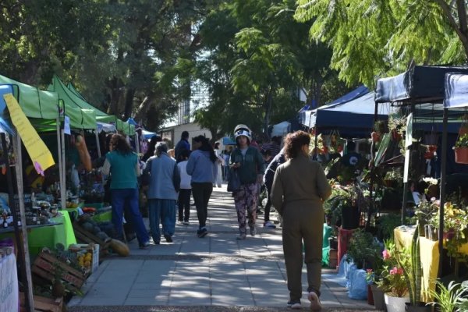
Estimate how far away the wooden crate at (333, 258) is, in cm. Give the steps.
Edge pixels: (333, 248), (333, 268)
Actual span: about 26.4 cm
Span in the image = 268 - 248 = 20 px
Focal length: about 780 px
Depth = focal length * actual span / span in the image = 780 * 26.4 / 20 = 1029.6 cm
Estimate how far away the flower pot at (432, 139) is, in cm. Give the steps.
Edge pixels: (424, 138), (438, 138)
Actual span: about 21.3 cm
Span in the image = 438 - 424 = 14 px
Depth = focal length * actual span / span in the image = 780 * 21.3 / 14 = 1186.7 cm
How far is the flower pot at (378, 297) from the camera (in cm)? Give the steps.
Edge pixels: (376, 284), (380, 310)
Actual span: about 26.4 cm
Span in the image = sqrt((380 - 376)^2 + (310 - 284)^2) = 26 px
Depth = focal length * actual span / span in the image = 780 * 26.4 / 26 = 792.0 cm
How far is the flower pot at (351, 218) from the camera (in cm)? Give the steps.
Edge pixels: (350, 205), (350, 229)
Actual span: about 31.0 cm
Span in the image = 229 - 205 = 24 px
Depth = focal length * actual span / span in the image = 780 * 31.0 / 24 = 1007.5 cm
